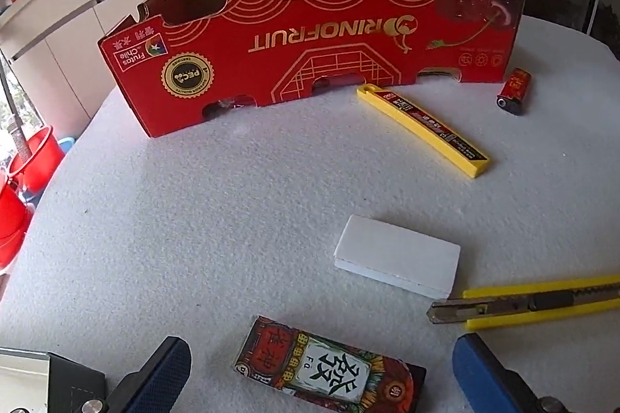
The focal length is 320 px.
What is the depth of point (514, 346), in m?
0.108
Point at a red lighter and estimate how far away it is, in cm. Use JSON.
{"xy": [511, 95], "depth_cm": 17.8}
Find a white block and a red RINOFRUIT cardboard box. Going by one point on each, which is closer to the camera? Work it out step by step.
White block: at (400, 257), depth ≈ 12.3 cm
Red RINOFRUIT cardboard box: at (218, 40), depth ≈ 14.9 cm
Comparison: 12.3 < 14.9
Closer: white block
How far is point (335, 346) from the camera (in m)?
0.109
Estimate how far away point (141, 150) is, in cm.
19.4
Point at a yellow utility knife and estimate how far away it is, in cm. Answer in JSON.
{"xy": [522, 303], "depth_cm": 11.0}
